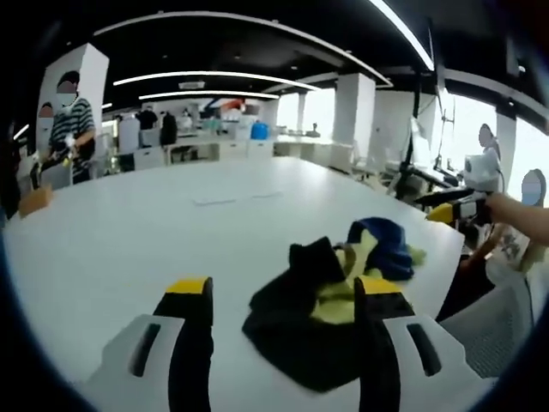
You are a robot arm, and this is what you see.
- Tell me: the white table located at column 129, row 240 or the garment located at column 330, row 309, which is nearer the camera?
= garment
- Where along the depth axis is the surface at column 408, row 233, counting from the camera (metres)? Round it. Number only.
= 0.4
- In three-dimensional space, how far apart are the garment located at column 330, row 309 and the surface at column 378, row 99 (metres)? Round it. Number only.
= 5.4
